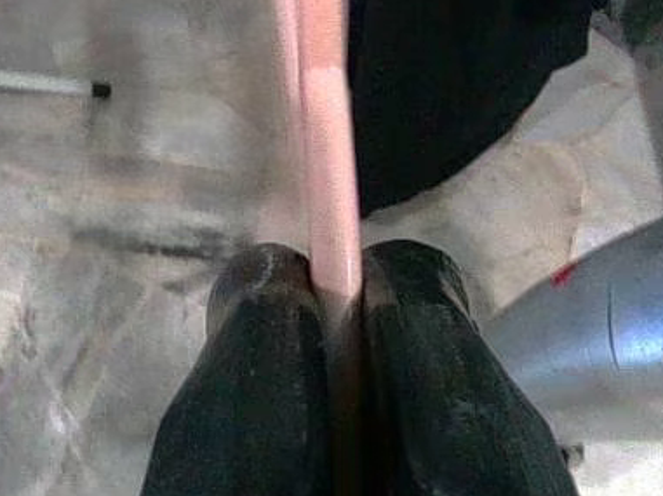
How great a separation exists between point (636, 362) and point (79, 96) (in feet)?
3.264

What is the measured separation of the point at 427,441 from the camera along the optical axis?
6.2 centimetres

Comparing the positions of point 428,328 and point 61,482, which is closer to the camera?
point 428,328

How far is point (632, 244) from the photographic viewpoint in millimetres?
328

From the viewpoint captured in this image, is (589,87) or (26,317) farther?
(589,87)

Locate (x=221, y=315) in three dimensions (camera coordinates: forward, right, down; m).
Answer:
(0.076, -0.012, 0.007)

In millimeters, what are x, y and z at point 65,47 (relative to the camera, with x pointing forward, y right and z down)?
(1160, -455, -342)

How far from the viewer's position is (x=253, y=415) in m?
0.061

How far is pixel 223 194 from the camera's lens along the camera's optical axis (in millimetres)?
1012

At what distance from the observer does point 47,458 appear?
80.6 centimetres

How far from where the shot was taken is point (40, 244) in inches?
37.40

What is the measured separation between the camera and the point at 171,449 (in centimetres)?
6.1

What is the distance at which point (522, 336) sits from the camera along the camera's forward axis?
38.4cm

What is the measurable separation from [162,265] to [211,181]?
15.4cm

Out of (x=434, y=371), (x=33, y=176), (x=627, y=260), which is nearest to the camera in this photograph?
(x=434, y=371)

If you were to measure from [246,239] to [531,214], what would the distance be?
404 mm

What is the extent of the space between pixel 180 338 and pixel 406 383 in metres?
0.854

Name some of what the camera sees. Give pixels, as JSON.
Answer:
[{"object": "hanger", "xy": [307, 80]}]
